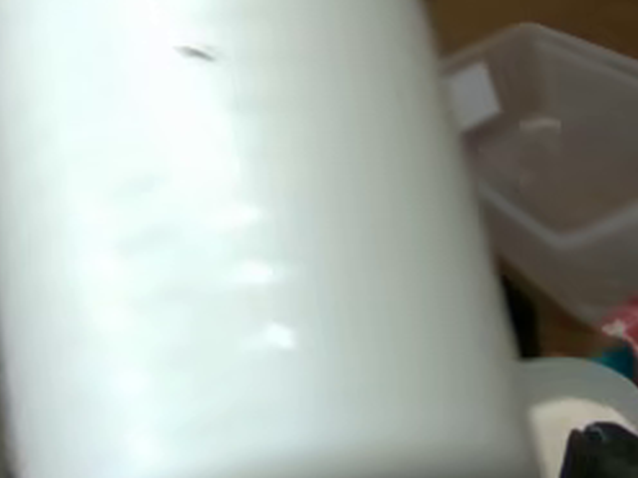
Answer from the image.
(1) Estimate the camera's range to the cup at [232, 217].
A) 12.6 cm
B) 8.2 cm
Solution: B)
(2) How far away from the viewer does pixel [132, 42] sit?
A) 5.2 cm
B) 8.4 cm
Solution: B)
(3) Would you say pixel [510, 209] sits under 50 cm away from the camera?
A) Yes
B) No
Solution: B)
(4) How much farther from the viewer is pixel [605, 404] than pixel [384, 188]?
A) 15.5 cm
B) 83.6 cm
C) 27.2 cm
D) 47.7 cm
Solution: D)
